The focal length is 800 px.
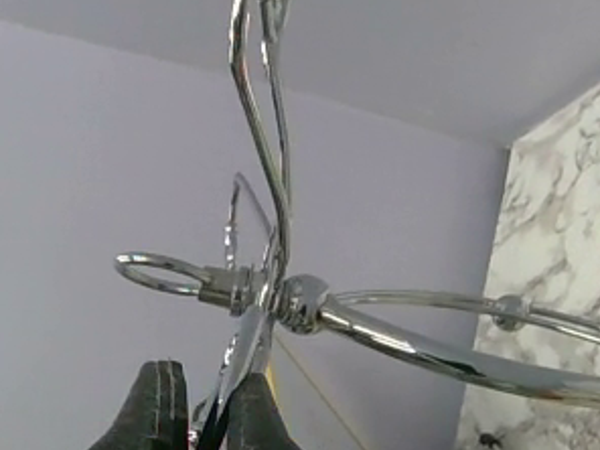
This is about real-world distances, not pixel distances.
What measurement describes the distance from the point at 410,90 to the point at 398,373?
316 millimetres

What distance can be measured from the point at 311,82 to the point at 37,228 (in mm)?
348

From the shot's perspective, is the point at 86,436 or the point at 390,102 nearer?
the point at 86,436

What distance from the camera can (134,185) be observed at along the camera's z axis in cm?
89.4

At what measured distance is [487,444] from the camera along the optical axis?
770mm

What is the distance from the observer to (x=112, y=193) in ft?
2.912

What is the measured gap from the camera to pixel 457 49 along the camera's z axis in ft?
2.576

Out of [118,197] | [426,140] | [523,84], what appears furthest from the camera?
[426,140]

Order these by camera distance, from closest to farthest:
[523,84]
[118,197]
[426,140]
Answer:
[523,84] → [118,197] → [426,140]

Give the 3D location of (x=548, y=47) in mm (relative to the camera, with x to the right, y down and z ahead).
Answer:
(224, -160, 750)

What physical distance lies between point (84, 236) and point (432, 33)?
0.424 meters

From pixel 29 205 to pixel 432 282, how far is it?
47.1 cm

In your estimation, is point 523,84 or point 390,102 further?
point 390,102

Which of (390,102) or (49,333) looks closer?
(49,333)

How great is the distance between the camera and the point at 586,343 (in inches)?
26.39

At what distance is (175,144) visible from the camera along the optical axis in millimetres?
913

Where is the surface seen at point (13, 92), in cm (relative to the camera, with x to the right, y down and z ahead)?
(-32.3, -14.9, 88.5)

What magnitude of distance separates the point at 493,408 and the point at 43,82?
1.976ft

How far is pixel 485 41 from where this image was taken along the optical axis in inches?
30.03

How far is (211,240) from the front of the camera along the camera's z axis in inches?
35.46

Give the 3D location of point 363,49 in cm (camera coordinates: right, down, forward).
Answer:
(6.3, -17.6, 82.5)

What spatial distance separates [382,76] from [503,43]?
15.2 cm

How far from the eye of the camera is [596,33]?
0.712 meters
